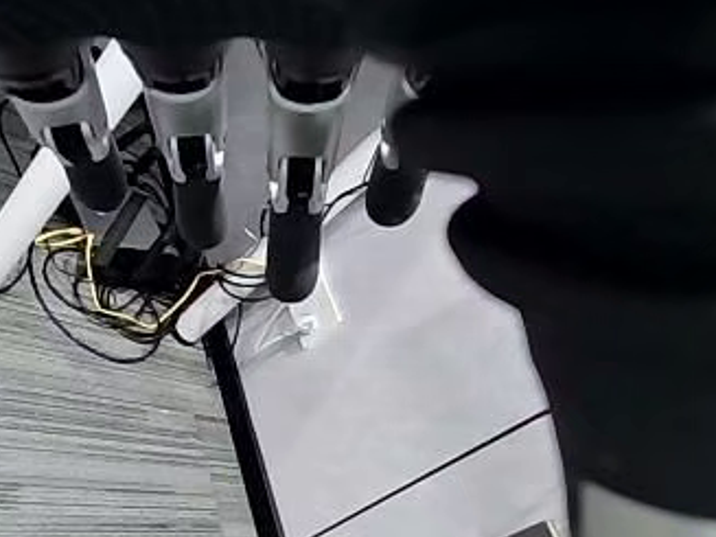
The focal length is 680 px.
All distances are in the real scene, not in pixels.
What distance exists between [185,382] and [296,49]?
3.397ft

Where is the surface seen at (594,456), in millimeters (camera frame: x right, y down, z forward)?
(29, 24, 87)

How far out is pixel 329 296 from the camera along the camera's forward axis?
3.342 feet

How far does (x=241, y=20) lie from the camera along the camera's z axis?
0.251ft

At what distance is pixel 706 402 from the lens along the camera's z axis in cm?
7.5

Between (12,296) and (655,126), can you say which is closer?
(655,126)

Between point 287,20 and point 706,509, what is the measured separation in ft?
0.243

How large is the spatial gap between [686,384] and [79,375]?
3.071 ft

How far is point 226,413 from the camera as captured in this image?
41.75 inches

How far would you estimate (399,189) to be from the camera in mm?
162

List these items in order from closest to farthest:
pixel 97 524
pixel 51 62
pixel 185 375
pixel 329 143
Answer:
1. pixel 51 62
2. pixel 329 143
3. pixel 97 524
4. pixel 185 375

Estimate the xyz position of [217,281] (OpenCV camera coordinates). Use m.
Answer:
(-0.223, 0.022, 1.050)

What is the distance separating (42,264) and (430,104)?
3.329 feet

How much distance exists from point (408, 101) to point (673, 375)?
0.130ft

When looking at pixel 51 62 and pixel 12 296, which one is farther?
pixel 12 296

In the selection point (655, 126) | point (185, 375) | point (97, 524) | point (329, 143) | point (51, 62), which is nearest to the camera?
point (655, 126)

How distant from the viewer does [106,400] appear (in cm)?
90.8

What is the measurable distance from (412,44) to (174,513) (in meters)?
0.930

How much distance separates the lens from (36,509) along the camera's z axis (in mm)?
731

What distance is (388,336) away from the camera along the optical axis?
0.936 meters

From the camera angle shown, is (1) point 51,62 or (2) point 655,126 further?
(1) point 51,62

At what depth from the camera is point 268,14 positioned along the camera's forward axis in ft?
0.249

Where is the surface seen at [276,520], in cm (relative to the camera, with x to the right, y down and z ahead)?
(-11.8, 36.7, 94.5)
